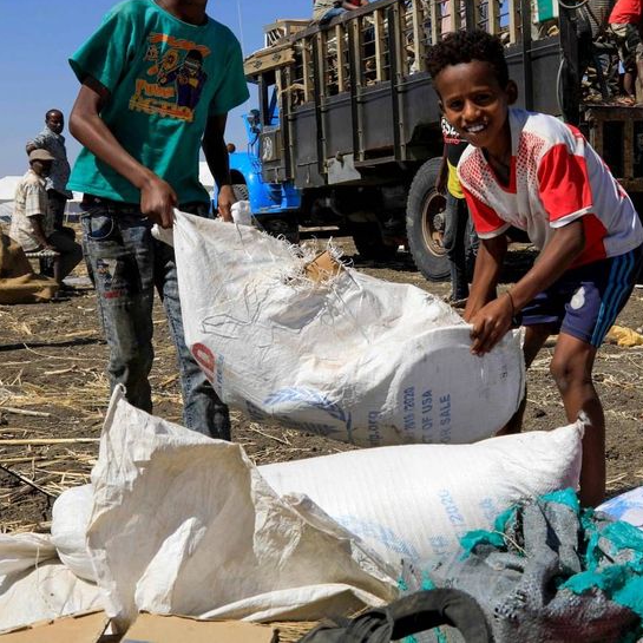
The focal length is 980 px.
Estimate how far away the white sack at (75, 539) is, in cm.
217.8
